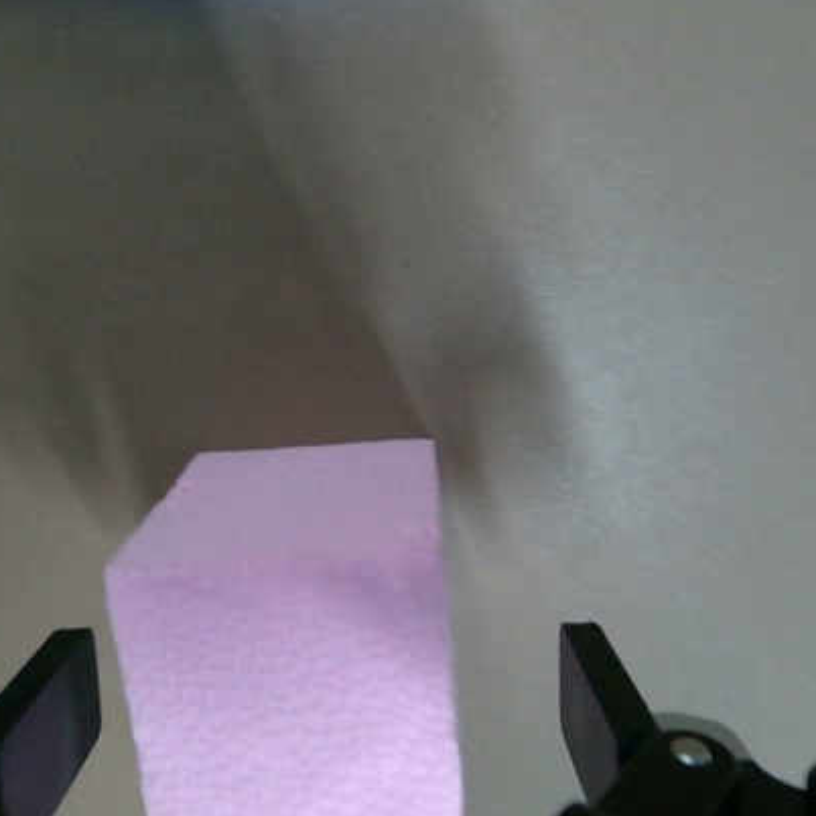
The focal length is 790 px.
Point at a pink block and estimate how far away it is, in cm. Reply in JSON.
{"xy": [277, 593], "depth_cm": 13.4}
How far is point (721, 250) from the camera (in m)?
0.183
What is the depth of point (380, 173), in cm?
18.1
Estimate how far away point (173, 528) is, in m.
0.150
